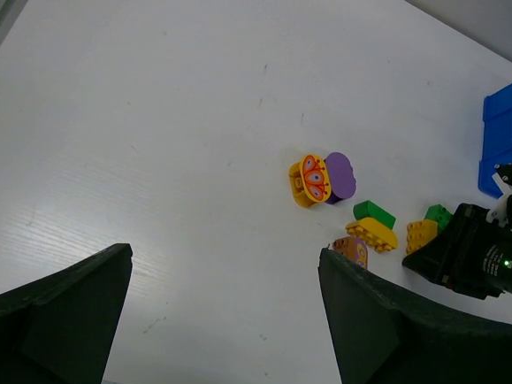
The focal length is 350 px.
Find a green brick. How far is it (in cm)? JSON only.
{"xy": [367, 208], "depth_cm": 44.7}
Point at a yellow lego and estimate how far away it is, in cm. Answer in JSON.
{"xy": [367, 229], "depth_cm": 44.0}
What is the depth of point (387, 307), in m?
0.082
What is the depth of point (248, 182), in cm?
43.7
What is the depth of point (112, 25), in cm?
42.8
